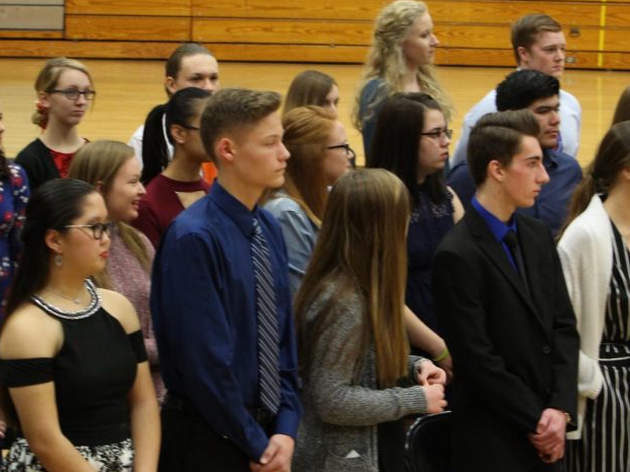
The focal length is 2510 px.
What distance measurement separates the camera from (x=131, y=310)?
5448 millimetres

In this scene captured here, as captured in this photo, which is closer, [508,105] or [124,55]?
[508,105]

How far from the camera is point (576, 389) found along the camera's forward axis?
6.44 metres

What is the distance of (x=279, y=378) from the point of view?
570 centimetres

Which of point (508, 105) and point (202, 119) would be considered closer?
point (202, 119)

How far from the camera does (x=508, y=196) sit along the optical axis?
21.6 feet

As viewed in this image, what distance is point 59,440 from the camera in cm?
502

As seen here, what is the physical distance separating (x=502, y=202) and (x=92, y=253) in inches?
64.5

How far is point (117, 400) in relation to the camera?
5.29 m

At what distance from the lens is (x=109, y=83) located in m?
22.2

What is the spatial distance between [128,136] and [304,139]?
373 inches

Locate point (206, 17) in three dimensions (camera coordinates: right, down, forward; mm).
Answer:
(-1116, -2254, 25911)

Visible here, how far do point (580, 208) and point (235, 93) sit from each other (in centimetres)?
162

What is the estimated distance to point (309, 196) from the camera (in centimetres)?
685

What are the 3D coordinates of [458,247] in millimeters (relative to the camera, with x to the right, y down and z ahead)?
(366, 28, 6409)

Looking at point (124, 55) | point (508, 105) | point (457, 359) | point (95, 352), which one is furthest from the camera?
point (124, 55)

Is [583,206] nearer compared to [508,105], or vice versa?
[583,206]

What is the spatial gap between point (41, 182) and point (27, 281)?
3.61m

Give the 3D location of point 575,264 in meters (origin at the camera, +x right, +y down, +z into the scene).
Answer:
(0.70, 0.08, 6.78)

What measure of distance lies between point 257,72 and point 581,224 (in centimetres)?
1735

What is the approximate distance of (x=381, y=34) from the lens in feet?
33.8

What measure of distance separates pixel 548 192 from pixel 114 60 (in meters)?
17.9

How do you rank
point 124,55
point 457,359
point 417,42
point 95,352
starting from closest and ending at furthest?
point 95,352 < point 457,359 < point 417,42 < point 124,55
